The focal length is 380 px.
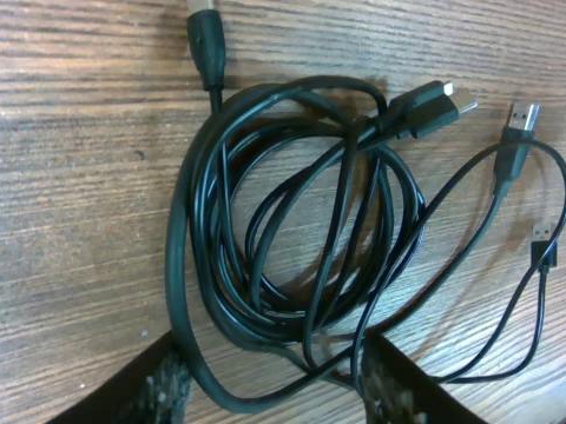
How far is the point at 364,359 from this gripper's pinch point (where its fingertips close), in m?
0.02

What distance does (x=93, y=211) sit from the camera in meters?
0.12

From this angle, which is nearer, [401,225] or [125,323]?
[125,323]

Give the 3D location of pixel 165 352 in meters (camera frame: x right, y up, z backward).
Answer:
(-0.023, -0.028, -0.076)

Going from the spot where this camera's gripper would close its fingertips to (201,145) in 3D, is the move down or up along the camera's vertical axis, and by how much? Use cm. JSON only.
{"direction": "up", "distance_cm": 5.4}

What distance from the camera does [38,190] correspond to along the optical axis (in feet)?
0.35

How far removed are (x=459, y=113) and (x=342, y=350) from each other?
0.12 meters

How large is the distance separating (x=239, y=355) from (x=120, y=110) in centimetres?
10.6

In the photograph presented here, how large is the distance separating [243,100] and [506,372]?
12.02 inches

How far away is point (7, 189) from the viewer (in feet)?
0.34

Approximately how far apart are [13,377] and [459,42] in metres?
0.21

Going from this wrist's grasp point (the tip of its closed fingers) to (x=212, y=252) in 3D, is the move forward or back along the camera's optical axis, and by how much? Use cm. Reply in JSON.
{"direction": "forward", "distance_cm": 3.0}

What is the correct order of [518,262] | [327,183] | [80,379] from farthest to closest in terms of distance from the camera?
[518,262] > [327,183] > [80,379]

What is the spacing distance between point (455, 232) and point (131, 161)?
17.1 centimetres

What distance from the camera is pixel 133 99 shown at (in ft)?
0.36

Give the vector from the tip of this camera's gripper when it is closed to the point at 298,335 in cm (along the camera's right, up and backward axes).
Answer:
(0.8, -1.9, -6.8)

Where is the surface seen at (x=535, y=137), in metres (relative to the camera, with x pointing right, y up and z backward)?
(0.146, 0.043, -0.220)

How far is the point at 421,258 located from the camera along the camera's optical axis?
201mm

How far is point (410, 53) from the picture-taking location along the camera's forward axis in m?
0.16

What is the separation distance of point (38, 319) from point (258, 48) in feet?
0.36

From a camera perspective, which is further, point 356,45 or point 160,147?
point 356,45

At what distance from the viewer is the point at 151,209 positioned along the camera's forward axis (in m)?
0.12

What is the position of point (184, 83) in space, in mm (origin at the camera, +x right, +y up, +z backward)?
(-30, 39, -117)

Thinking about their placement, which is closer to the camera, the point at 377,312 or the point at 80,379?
the point at 80,379

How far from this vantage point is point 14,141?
0.328 feet

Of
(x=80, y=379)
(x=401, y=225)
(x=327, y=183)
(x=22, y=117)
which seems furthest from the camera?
(x=401, y=225)

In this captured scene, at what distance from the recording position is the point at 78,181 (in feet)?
0.36
